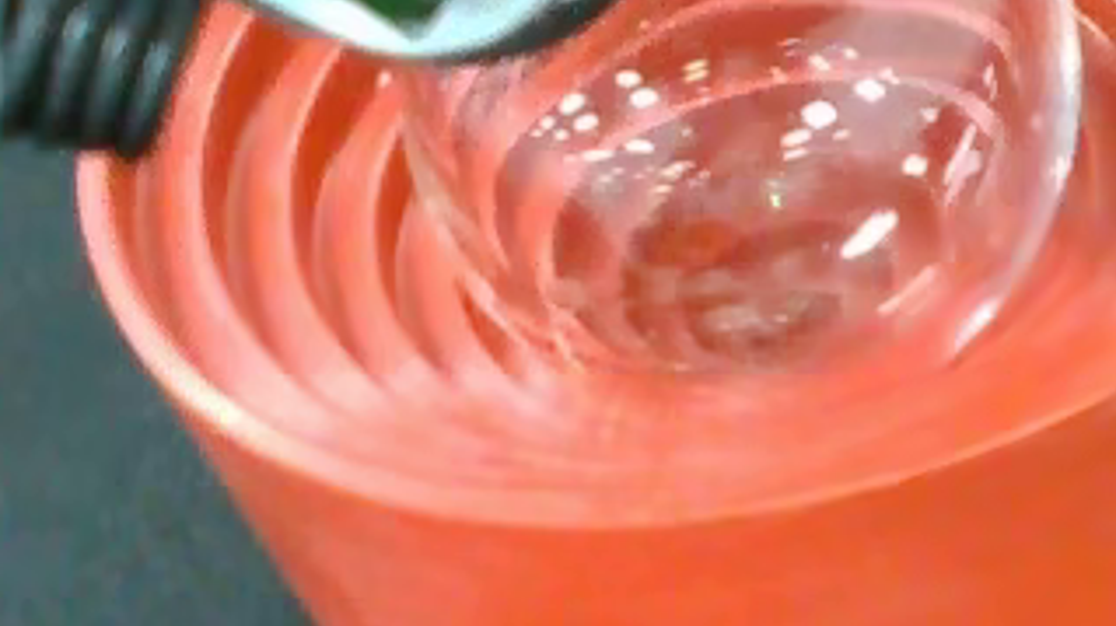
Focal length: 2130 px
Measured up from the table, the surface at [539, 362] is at 1.3 inches.
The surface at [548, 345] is 1.4 inches above the table.
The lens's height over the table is 5.6 inches.
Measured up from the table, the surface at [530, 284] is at 1.6 inches.
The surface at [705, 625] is 1.6 inches above the table.
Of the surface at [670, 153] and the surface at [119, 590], the surface at [670, 153] is higher.
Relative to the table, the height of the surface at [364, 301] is 1.5 inches.
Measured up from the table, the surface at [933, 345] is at 1.3 inches.
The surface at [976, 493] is 1.8 inches above the table.
